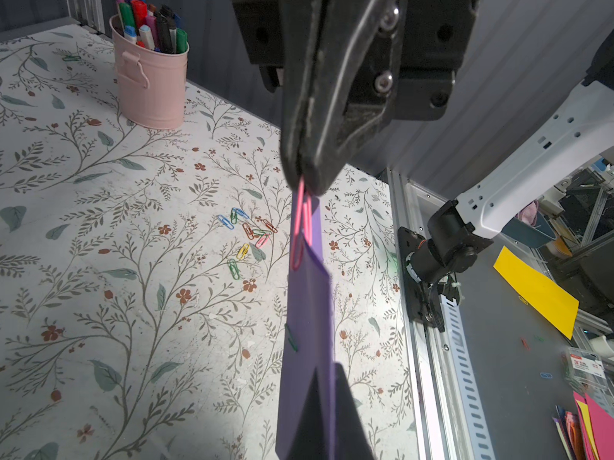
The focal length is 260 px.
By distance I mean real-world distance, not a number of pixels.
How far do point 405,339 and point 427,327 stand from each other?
5.9 cm

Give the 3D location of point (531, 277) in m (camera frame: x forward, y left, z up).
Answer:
(0.636, -0.588, -0.116)

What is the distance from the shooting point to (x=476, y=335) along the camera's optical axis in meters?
0.46

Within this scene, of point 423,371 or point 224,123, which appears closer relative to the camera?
point 423,371

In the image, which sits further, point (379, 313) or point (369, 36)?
point (379, 313)

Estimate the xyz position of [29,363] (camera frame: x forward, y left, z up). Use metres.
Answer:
(0.234, 0.227, -0.104)

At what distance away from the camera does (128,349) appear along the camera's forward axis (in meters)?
0.26

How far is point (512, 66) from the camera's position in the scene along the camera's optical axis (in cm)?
49.6

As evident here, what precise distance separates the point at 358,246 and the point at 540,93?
20.03 inches

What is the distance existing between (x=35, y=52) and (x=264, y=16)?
542 mm

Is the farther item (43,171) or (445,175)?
(445,175)

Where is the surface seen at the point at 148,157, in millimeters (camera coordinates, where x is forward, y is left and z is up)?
(405, 232, 101)

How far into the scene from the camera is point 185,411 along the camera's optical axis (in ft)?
0.82

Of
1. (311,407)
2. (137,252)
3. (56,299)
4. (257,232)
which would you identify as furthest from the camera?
(257,232)

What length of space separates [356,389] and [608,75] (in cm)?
43.7

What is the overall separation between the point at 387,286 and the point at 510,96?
0.48 meters

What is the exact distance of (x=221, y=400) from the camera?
0.872ft

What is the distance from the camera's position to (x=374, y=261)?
0.46 meters

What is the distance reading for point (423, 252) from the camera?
44.9cm

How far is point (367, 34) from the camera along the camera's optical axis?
0.258ft

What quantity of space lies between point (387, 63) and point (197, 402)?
0.30 m

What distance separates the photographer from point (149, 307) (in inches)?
11.43

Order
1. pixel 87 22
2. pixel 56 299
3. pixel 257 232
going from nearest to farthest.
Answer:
pixel 56 299, pixel 257 232, pixel 87 22
